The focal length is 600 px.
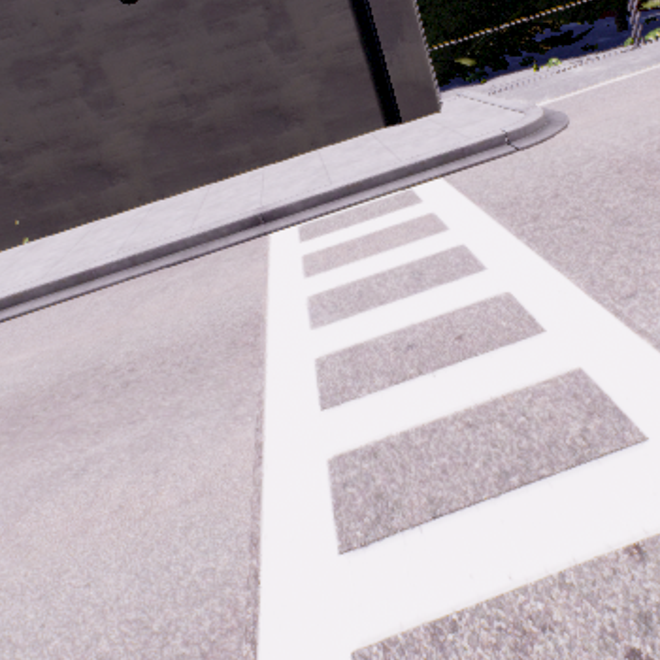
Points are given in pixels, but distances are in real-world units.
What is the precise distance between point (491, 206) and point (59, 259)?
7842 mm

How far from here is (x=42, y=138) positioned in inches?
497

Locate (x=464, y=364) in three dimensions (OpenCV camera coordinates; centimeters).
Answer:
(106, 24, 472)

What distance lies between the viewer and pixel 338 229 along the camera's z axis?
8612mm

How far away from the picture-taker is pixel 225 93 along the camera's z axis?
12.5 metres

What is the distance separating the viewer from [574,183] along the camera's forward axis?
23.7 feet

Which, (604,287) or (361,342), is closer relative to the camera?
(604,287)

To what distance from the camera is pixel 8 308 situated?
33.1 feet

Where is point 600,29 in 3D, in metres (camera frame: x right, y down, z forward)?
(9.01, -9.97, 18.01)

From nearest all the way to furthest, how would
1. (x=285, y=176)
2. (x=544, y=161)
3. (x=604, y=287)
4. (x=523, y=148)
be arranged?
(x=604, y=287) < (x=544, y=161) < (x=523, y=148) < (x=285, y=176)

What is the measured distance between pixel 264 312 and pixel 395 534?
3.71 m

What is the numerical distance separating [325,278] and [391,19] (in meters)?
7.62

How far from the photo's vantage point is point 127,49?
11953 mm

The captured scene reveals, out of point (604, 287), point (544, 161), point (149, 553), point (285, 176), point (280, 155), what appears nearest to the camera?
point (149, 553)

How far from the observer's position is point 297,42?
39.7 ft

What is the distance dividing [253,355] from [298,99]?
27.6 ft

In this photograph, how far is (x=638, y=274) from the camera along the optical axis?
4970mm

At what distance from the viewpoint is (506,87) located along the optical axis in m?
13.8

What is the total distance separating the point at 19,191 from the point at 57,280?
4.43 metres

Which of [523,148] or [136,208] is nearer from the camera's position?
[523,148]

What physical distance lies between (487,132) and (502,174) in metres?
1.64

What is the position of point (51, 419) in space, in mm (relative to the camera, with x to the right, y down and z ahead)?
(-2632, 789, 6283)

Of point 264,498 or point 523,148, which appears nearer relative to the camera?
point 264,498
